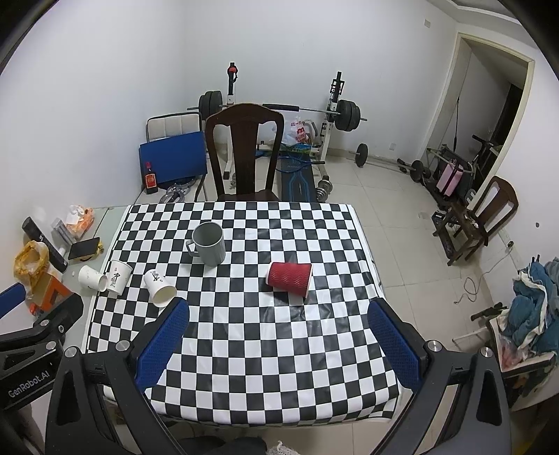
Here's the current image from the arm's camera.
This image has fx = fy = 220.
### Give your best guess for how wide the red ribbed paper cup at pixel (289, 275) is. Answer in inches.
3.0 inches

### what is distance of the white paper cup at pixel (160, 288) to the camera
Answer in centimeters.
45.3 centimeters

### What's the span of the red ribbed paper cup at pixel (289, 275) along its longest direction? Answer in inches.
4.2 inches

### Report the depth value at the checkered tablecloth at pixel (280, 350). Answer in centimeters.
45.8 centimeters

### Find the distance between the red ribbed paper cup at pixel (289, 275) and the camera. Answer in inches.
20.2 inches

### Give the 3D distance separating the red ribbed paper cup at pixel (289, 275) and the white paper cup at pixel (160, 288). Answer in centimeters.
31.8 centimeters

